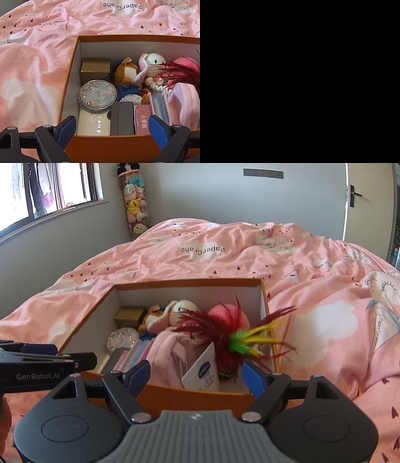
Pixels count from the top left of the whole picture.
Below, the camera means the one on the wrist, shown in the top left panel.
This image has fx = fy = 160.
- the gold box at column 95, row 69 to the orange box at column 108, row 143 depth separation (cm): 15.2
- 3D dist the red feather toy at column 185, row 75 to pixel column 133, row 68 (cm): 9.9
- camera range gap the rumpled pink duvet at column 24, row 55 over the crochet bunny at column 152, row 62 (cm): 4.7
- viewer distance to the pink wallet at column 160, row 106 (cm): 20.6
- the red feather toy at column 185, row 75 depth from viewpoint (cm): 26.7
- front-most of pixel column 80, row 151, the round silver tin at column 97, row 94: pixel column 80, row 151
